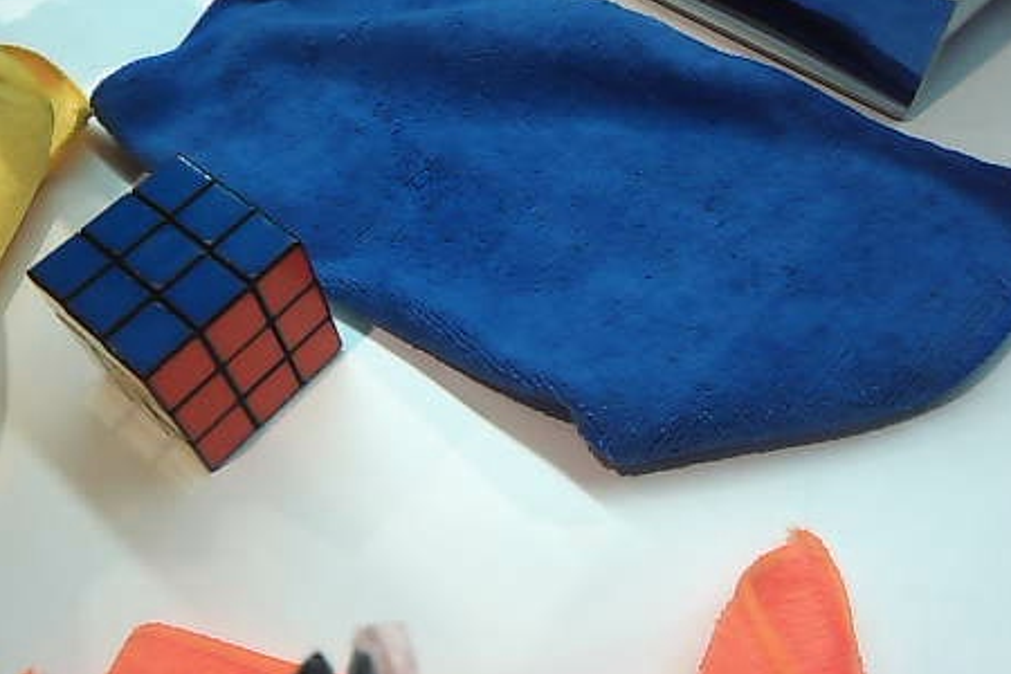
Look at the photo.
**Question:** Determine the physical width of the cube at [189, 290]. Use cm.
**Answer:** 7.8 cm.

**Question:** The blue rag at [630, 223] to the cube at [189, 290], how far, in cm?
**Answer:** 14.4 cm.

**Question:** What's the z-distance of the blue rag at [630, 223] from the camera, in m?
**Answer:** 0.336 m.

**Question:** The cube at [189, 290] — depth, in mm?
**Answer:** 278 mm.

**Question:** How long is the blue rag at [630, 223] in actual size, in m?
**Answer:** 0.300 m.

